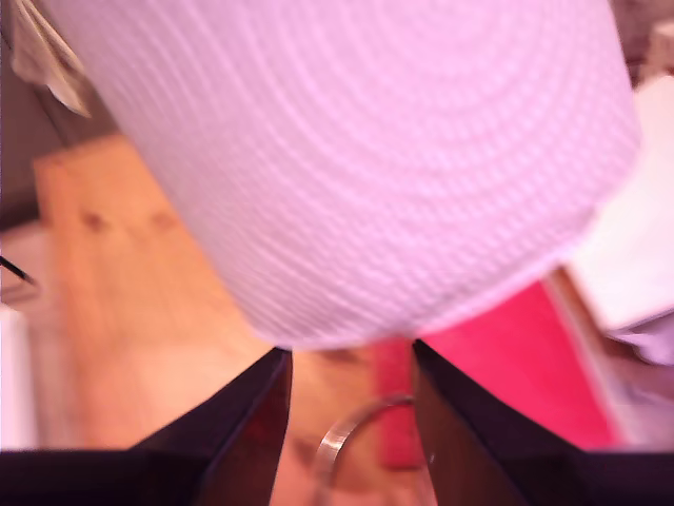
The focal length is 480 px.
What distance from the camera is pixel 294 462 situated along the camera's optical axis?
332 millimetres

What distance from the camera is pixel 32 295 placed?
1.633ft

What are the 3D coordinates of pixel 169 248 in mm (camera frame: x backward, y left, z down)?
(-522, 191, -8)

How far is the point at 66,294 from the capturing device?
19.19 inches

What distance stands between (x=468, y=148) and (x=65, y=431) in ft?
1.327

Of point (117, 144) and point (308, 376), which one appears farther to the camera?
point (117, 144)

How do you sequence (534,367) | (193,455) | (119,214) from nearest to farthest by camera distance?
(193,455)
(534,367)
(119,214)

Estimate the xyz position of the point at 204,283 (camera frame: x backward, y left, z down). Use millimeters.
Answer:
(-474, 139, 27)

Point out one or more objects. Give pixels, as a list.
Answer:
- roll (347, 158)

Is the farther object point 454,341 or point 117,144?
point 117,144

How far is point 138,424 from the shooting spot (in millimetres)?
369

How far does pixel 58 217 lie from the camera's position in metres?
0.588

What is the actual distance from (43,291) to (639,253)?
0.550 m

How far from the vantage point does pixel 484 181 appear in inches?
3.71

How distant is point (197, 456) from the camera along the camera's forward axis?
0.239 feet

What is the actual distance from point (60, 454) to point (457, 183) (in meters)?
0.076

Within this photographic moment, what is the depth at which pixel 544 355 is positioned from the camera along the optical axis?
36.3 centimetres

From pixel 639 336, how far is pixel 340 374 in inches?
8.55
